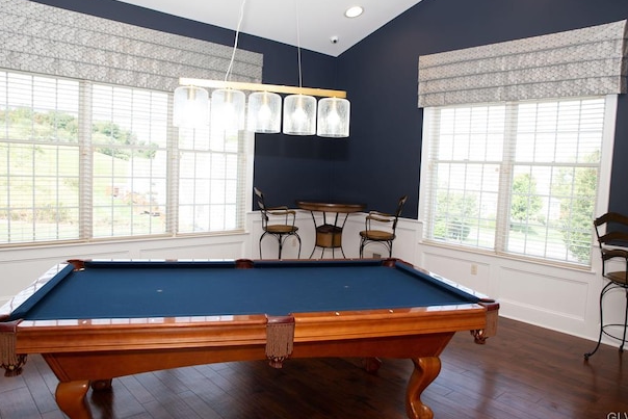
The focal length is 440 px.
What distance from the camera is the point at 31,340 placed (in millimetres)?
1707

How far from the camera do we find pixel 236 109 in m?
2.53

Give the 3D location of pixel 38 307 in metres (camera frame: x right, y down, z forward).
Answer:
(-1.23, 0.44, 1.99)

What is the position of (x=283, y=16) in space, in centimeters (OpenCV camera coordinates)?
(-35, -221, 507)

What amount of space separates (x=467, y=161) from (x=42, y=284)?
13.6 feet

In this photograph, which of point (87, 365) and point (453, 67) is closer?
point (87, 365)

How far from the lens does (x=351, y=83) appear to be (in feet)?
19.8

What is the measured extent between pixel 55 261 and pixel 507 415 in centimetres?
397

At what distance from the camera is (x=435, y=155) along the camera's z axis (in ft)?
16.9

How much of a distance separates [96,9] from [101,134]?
3.89ft

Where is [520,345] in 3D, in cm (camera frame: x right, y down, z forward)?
(174, 115, 376)

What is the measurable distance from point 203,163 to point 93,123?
1.24 metres

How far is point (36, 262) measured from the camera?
4103 mm

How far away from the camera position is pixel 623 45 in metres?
3.67

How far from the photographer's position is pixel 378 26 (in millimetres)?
5604

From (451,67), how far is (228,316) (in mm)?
4021

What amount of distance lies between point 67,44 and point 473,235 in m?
4.47

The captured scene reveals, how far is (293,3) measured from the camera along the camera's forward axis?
4833mm

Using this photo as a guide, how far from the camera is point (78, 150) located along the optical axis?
430cm

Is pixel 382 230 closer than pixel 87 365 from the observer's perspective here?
No

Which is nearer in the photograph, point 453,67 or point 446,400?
point 446,400

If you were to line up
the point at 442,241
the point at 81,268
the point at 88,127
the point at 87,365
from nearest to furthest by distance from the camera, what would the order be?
the point at 87,365 < the point at 81,268 < the point at 88,127 < the point at 442,241

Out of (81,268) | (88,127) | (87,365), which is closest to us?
(87,365)
